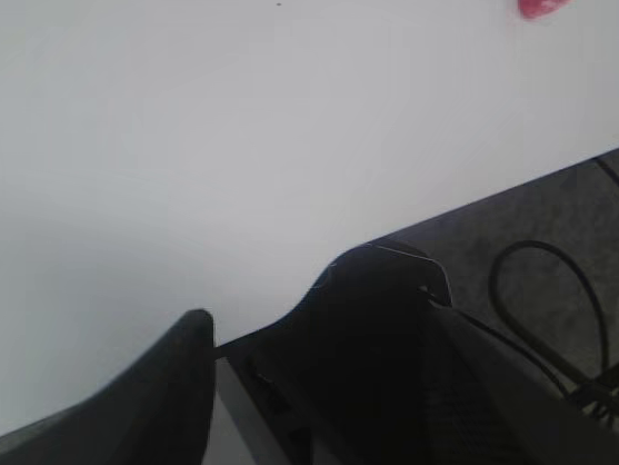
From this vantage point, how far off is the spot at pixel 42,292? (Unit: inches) 10.9
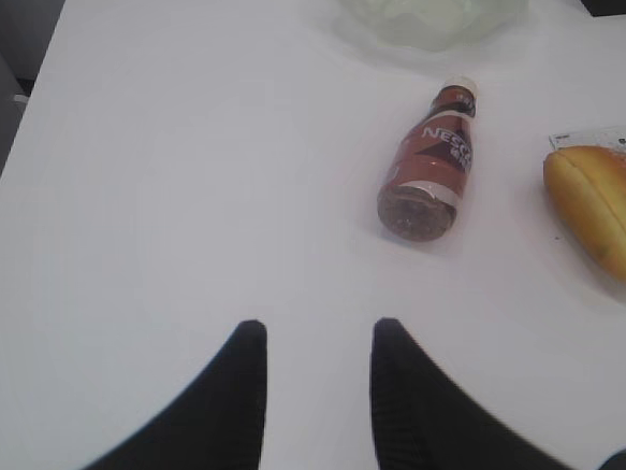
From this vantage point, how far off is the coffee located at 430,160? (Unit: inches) 15.0
